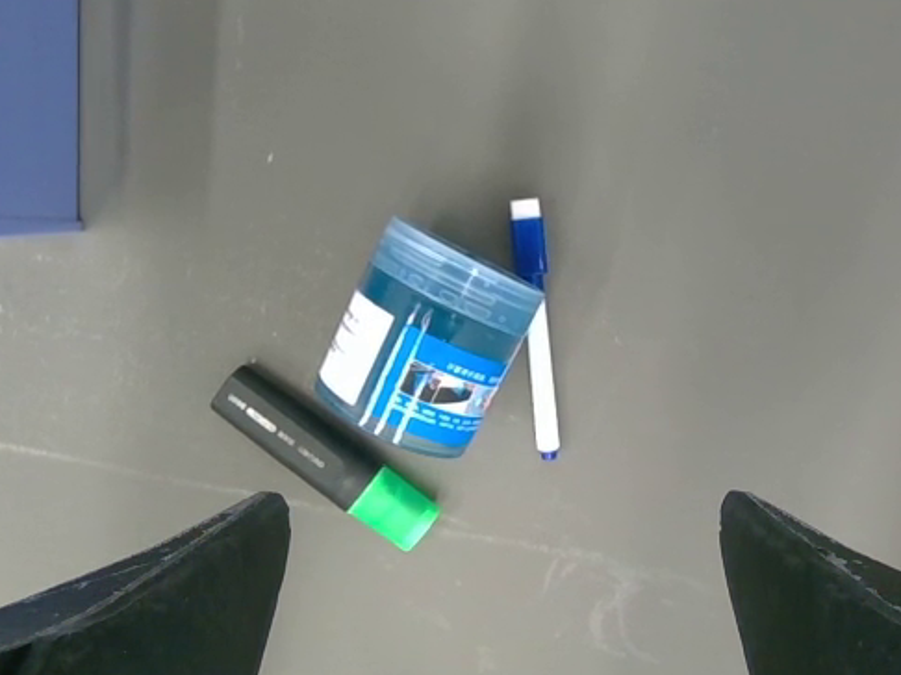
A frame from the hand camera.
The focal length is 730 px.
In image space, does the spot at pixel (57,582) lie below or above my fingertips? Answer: below
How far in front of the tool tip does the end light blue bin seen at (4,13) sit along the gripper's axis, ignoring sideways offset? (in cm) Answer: about 15.9 cm
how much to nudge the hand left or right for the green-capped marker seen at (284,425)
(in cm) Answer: left 9.5 cm
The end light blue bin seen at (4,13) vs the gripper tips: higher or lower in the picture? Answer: higher
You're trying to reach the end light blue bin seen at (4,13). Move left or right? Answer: left
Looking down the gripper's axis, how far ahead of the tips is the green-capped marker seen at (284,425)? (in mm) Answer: about 111 mm
